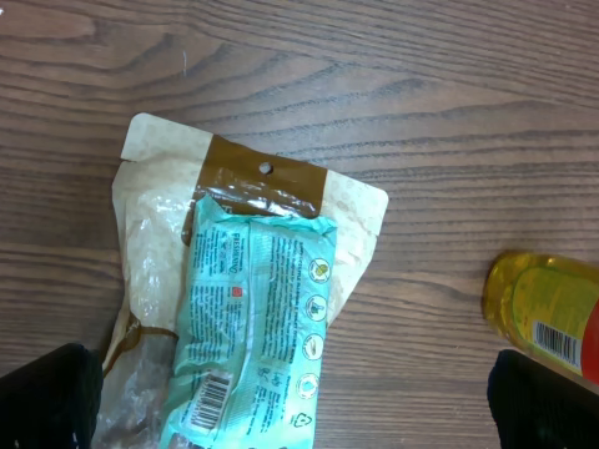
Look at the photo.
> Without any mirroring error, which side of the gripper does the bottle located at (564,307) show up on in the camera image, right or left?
right
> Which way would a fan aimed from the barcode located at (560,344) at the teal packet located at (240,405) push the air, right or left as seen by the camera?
left
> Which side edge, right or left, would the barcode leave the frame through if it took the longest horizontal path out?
left
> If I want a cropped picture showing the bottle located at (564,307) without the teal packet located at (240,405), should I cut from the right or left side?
left
